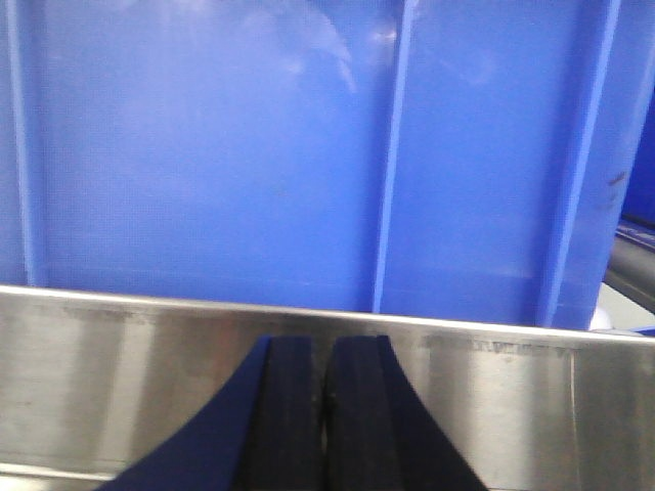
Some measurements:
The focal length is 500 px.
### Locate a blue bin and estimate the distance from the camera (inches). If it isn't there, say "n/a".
(307, 154), 7.9 inches

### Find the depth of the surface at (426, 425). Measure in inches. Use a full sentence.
The scene depth at the surface at (426, 425) is 3.1 inches.

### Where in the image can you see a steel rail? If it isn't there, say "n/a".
(123, 378)

